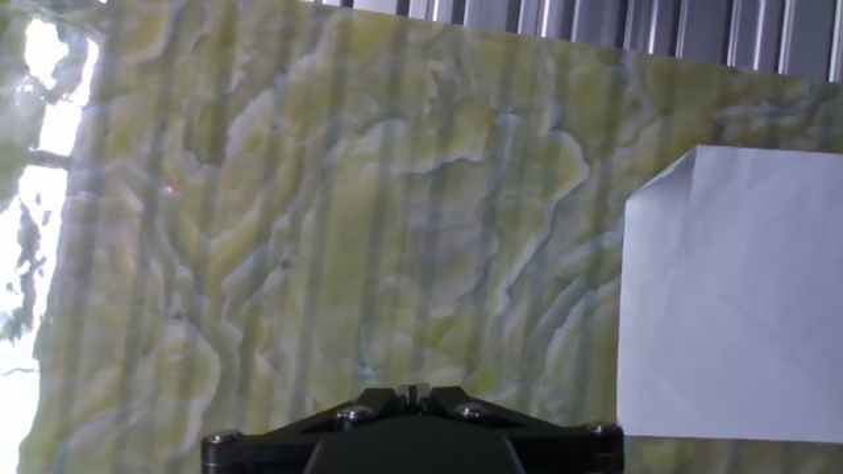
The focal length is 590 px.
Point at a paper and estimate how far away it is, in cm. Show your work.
Pixel: (730, 357)
Endpoints: (729, 437), (738, 149)
Apparent size = √((738 - 729)² + (437 - 149)²) = 288 px
Physical size ≈ 20.4 cm
Distance = focal length · physical size / apparent size = 590 · 20.4 / 288 = 41.8 cm
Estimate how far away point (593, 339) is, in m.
0.420
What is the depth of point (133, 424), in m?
0.404
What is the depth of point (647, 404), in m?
0.420
